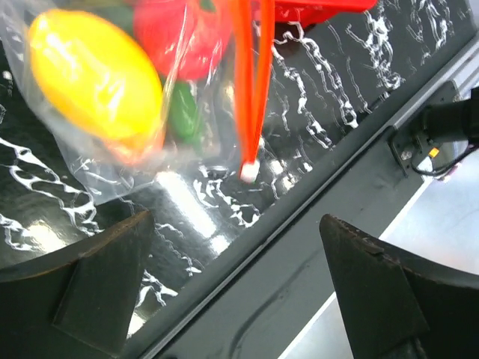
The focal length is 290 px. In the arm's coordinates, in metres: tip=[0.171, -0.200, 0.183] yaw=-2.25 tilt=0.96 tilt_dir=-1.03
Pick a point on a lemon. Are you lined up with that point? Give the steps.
Lemon: pixel (93, 75)
Going straight down, the gripper lands at: (165, 202)
Gap right in the picture ~ -0.068 m
Gap up in the picture ~ 0.084 m
Picture right, in the arm's axes = (cos(yaw), sin(yaw)) = (cos(-2.25), sin(-2.25)) = (-0.628, -0.778)
Picture up, in the arm's axes = (-sin(yaw), cos(yaw)) = (0.778, -0.628)
Move = gap right * picture right + gap up * picture up = -0.068 * (-0.628, -0.778) + 0.084 * (0.778, -0.628) = (0.108, 0.000) m
Goal = tip + move = (0.171, -0.200) + (0.108, 0.000) = (0.279, -0.200) m
Length of the move = sqrt(0.108**2 + 0.000**2) = 0.108 m
Lined up (within 0.02 m)? 0.108 >= 0.02, so no
